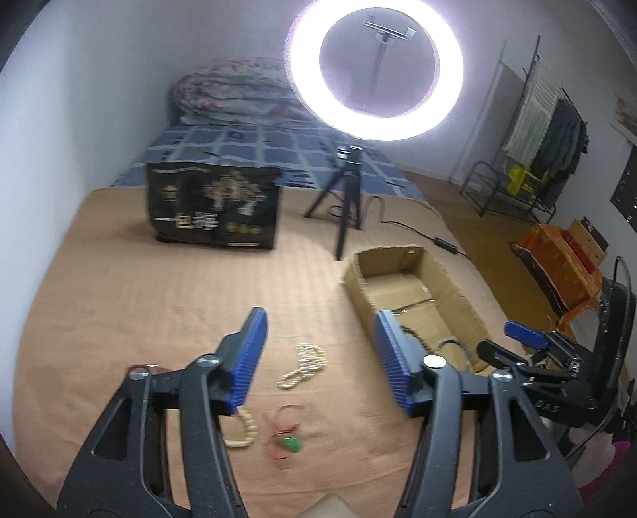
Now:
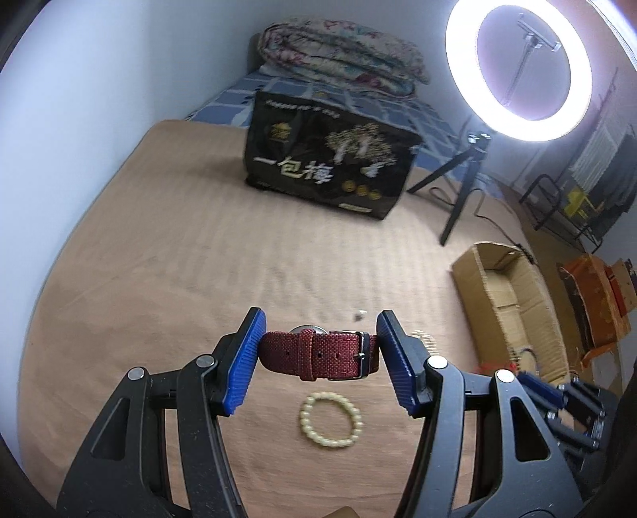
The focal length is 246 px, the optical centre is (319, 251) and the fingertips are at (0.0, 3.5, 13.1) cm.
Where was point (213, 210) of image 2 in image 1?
[131, 266]
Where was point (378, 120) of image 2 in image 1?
[243, 164]
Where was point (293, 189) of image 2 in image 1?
[190, 238]
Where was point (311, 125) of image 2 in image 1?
[189, 183]
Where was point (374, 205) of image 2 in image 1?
[259, 239]
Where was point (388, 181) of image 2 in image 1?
[263, 216]
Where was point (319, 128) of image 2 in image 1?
[195, 184]
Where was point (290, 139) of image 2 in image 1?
[178, 197]
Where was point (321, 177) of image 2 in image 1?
[209, 224]
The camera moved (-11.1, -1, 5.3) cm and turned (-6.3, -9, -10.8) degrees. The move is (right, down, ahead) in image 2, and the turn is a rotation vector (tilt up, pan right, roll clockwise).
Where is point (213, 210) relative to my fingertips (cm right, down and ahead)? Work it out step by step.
In image 1: (131, 266)
Lens distortion: too large to triangulate
Depth by eye ≈ 31.4 cm
Right of the camera ≈ -14.6 cm
Down from the camera ≈ -5.7 cm
From the fingertips = (right, down, depth) - fingertips = (-14.6, -5.7, 31.4) - (0.0, 3.5, 13.1) = (-14.6, -9.2, 18.3) cm
Would the fingertips close on that exact spot? no
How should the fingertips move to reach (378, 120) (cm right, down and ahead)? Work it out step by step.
In image 1: (243, 164)
Lens distortion: too large to triangulate
Depth by eye ≈ 27.8 cm
Right of the camera ≈ 7.5 cm
Down from the camera ≈ -16.9 cm
From the fingertips = (right, down, depth) - fingertips = (7.5, -16.9, 27.8) - (0.0, 3.5, 13.1) = (7.5, -20.4, 14.7) cm
Would the fingertips close on that exact spot? no
